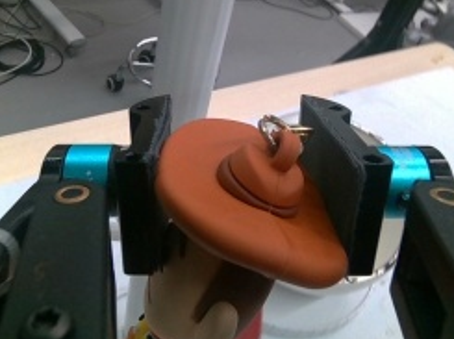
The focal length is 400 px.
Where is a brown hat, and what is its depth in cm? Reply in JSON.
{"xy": [239, 197], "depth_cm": 8.2}
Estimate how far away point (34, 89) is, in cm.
137.8
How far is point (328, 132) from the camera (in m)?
0.09
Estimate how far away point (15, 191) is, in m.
0.34
